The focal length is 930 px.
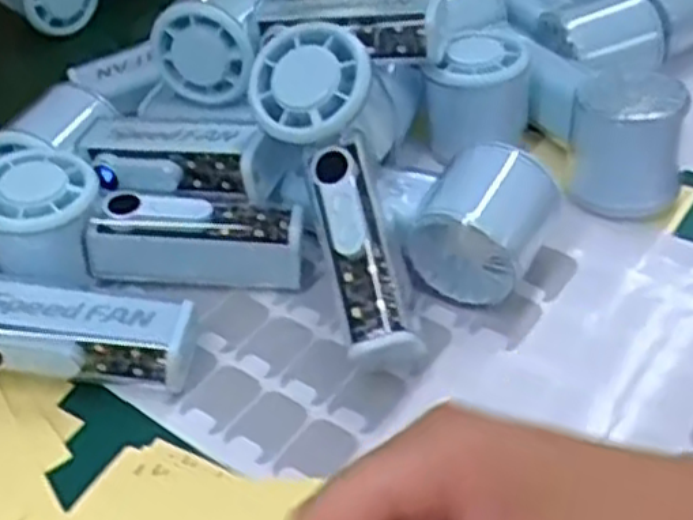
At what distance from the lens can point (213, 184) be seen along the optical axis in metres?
0.456

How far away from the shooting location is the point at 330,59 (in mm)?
417

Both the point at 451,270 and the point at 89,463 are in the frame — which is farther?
the point at 451,270

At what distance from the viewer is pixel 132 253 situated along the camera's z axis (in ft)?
1.448

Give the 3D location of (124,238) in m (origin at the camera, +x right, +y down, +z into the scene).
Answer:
(-0.104, -0.010, 0.436)

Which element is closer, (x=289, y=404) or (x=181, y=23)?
(x=289, y=404)

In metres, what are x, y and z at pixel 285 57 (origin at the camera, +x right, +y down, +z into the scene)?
(-0.028, -0.092, 0.424)

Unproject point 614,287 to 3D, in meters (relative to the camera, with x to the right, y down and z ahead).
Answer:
(0.125, 0.013, 0.437)

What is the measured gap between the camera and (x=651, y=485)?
0.235 m

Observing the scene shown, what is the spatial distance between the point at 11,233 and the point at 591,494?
0.296 metres

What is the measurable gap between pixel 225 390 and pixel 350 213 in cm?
9.6

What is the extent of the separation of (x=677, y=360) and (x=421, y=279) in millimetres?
119

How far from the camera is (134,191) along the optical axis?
1.502ft

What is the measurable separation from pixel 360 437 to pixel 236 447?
5.2 centimetres

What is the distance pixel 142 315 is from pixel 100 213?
0.189 feet

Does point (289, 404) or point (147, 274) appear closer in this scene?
point (289, 404)

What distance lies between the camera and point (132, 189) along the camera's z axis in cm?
45.8

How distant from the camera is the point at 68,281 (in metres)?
0.443

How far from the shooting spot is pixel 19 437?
1.304 feet

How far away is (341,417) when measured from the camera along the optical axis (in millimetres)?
399

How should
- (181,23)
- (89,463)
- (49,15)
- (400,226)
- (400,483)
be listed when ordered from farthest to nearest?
1. (49,15)
2. (181,23)
3. (400,226)
4. (89,463)
5. (400,483)

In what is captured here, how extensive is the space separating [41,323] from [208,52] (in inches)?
6.88

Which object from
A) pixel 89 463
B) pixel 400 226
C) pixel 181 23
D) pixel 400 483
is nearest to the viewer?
pixel 400 483
